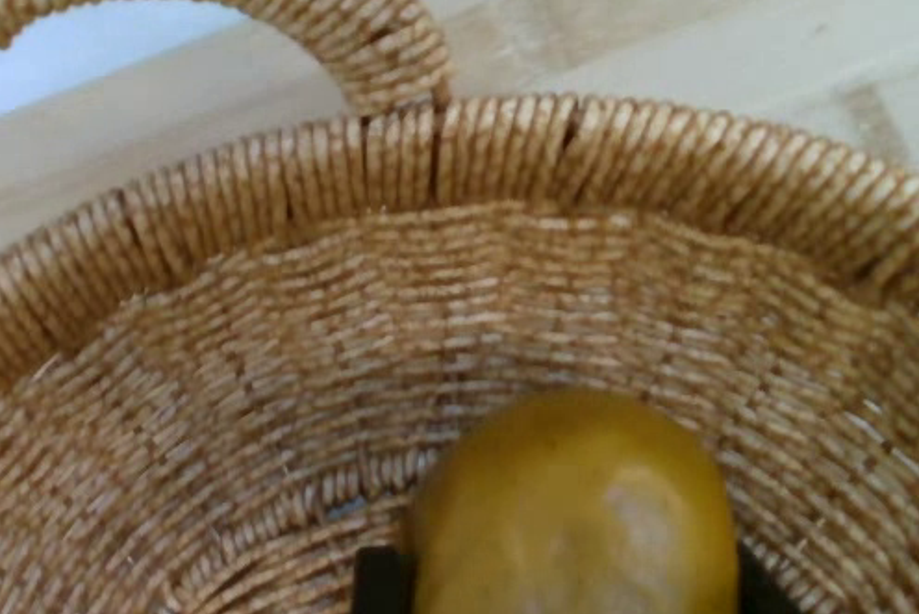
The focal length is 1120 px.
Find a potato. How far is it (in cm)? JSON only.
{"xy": [571, 516], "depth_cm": 15.9}
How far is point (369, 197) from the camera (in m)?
0.19
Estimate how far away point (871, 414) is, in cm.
19.7
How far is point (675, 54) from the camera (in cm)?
24.9
